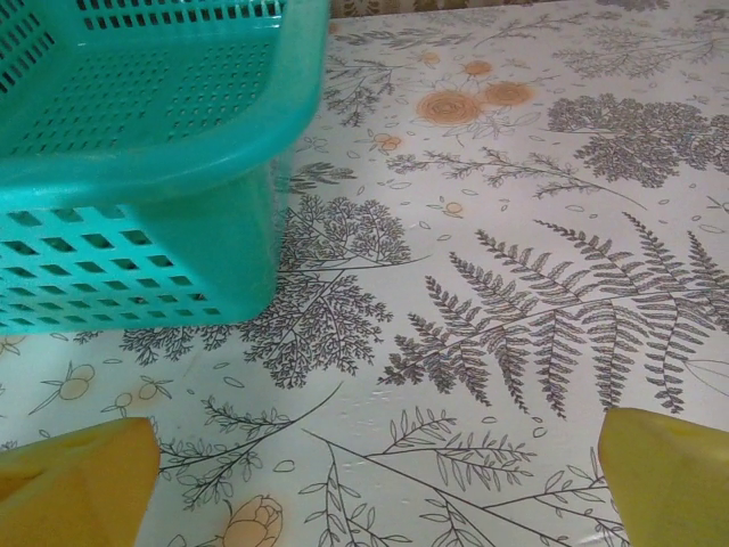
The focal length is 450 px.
**How should the TCP move vertically in its camera image, up or down, to point straight at the basket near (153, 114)?**
up

**How far apart sideways are the gripper tips and the basket, and in what direction? (Unit: centimeters)**
14 left

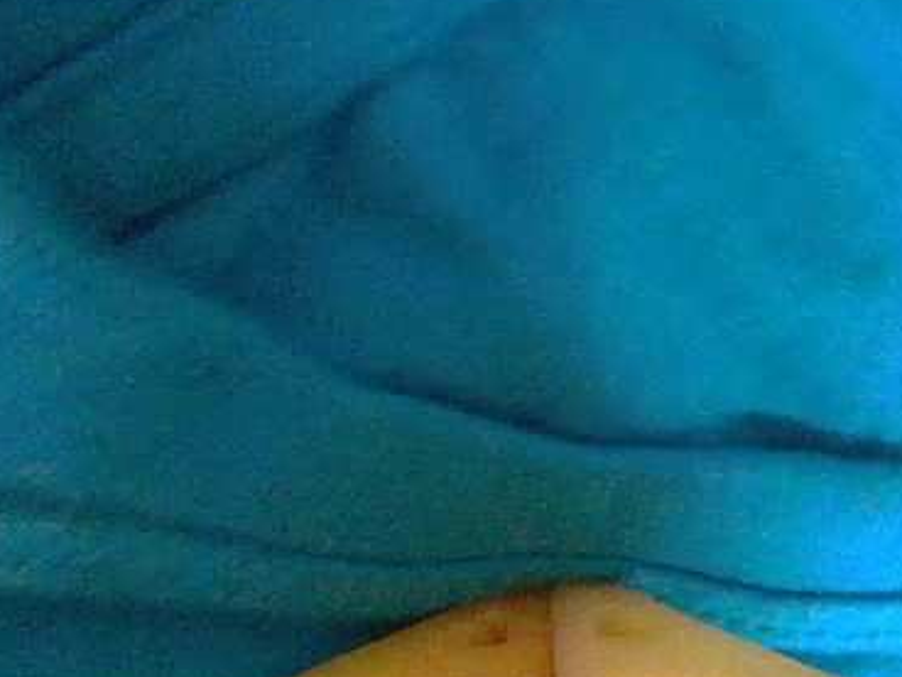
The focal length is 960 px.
**How should the TCP move vertically in its camera image, up or down, to point straight at the cloth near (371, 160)?**
up

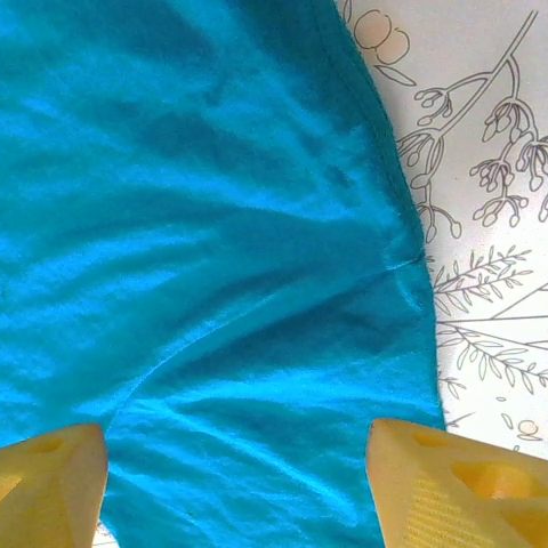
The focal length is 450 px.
**How should the TCP move vertically in its camera image, up or down, to point straight at the blue cloth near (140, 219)?**
up

